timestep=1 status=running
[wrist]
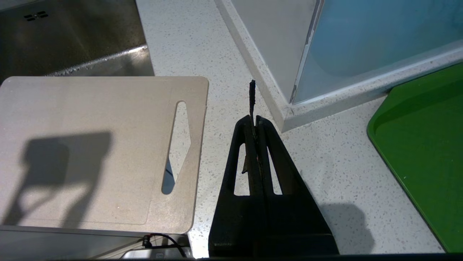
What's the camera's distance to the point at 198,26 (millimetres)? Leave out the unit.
508

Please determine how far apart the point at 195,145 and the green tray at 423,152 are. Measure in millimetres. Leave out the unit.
381

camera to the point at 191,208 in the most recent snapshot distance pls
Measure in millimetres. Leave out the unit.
342

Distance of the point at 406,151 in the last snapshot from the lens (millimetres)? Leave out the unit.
380

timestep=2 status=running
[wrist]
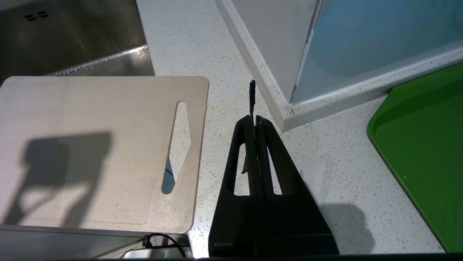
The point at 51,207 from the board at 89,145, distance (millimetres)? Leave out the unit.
107

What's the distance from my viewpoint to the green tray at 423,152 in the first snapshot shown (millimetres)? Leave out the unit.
378

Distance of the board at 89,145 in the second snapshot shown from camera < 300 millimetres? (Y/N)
N.

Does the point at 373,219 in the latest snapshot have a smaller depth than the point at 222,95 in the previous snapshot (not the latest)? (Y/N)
Y.

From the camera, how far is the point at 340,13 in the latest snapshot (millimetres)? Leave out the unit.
220

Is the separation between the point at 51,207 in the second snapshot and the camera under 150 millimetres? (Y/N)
N.

